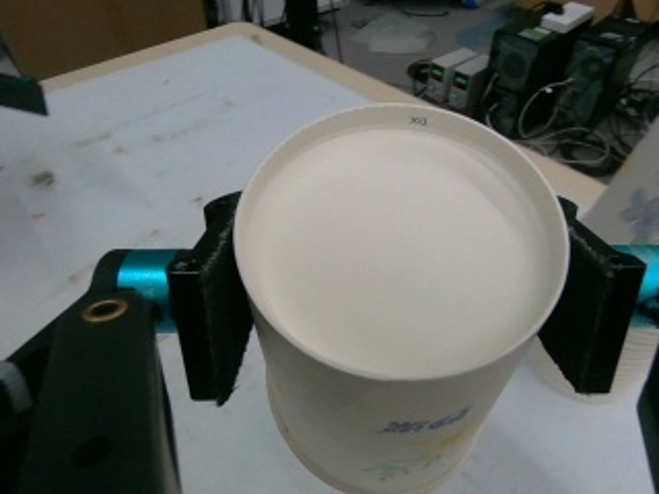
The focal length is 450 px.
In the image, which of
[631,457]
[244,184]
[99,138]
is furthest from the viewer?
[99,138]

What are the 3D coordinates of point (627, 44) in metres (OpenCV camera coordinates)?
(0.966, -0.658, 1.395)

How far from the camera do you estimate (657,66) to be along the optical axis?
1.986 m

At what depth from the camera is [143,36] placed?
1770 millimetres

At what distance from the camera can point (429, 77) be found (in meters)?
1.772

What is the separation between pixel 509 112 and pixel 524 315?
163.1cm

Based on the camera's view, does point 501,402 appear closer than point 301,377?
No

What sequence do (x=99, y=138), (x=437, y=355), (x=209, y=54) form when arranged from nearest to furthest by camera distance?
(x=437, y=355), (x=99, y=138), (x=209, y=54)

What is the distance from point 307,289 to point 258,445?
204 mm

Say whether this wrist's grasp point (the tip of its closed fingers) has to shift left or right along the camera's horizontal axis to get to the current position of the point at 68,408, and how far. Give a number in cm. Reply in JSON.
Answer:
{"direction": "left", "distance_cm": 4.4}

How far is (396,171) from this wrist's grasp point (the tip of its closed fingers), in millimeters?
26

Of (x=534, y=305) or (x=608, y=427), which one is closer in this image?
(x=534, y=305)

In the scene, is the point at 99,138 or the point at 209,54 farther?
the point at 209,54

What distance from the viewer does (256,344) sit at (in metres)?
0.302

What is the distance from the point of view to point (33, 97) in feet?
1.132

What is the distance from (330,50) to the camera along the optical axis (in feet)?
7.101

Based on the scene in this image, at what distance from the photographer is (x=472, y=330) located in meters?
0.079

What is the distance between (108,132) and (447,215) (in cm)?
48.7

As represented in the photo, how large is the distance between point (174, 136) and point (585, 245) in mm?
467

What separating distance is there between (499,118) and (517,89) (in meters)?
0.127

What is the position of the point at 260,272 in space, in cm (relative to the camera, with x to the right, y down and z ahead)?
(-1.3, 0.5, 8.7)

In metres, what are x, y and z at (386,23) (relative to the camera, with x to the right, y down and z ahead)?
(0.309, -1.205, 2.389)

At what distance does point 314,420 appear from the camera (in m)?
0.091

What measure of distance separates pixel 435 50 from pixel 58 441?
7.817 ft

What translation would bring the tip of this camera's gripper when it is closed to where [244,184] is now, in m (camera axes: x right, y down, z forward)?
(-0.093, -0.065, 0.311)

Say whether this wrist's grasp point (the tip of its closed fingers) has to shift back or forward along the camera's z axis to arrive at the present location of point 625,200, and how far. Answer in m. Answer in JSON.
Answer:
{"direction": "forward", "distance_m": 0.081}

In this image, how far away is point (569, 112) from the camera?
1.562 m
